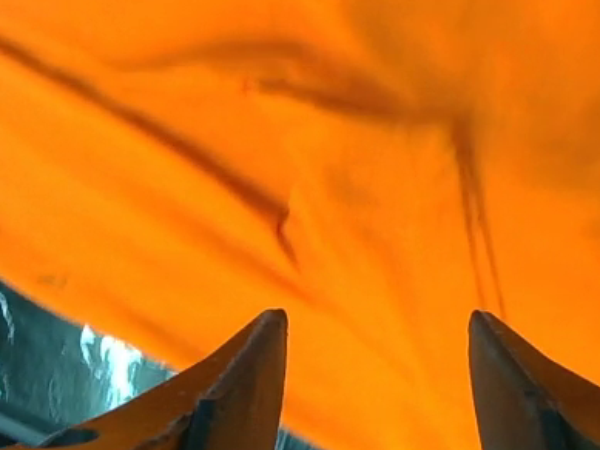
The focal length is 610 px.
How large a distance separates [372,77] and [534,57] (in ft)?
0.154

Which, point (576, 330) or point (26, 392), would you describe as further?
point (26, 392)

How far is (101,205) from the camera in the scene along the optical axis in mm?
252

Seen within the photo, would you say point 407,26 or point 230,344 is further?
point 407,26

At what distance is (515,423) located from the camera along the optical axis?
0.312 ft

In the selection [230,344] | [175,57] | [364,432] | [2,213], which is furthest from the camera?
[2,213]

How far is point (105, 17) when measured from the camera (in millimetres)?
220

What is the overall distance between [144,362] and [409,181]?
166 millimetres

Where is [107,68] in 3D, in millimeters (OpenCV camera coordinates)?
(-68, -56, 228)

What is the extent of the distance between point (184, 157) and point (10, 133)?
0.263 feet

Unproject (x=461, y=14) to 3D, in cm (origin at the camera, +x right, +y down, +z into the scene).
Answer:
(4.5, -5.9, 16.5)

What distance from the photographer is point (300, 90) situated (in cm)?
19.3

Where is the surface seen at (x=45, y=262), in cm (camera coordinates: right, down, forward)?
(-10.8, 1.6, 27.4)

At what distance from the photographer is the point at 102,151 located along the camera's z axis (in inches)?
9.50

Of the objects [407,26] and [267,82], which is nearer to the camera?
[407,26]

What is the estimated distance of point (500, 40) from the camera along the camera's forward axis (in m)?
0.163

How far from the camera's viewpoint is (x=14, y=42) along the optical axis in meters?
0.240

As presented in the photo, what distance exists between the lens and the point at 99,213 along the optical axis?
25.4cm

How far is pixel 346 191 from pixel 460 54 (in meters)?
0.057

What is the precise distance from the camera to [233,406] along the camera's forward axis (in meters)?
0.100

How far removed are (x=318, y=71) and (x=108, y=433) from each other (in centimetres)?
13.5

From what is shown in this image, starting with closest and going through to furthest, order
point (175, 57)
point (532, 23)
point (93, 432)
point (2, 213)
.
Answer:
point (93, 432) → point (532, 23) → point (175, 57) → point (2, 213)
